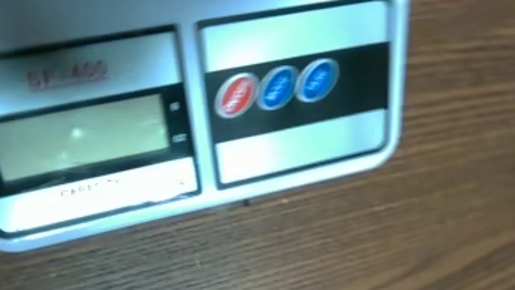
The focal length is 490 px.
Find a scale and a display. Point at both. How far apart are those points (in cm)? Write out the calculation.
Scale: pixel (145, 92), depth ≈ 14.7 cm
Display: pixel (61, 140), depth ≈ 14.6 cm
Difference in the image plane ≈ 2.9 cm
Depth difference = 14.7 - 14.6 = 0.1 cm
Total distance = √(difference in the image plane² + depth difference²) = √(2.9² + 0.1²) = 2.9 cm
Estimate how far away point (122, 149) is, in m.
0.152
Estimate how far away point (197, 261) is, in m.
0.191
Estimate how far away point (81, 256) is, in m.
0.177
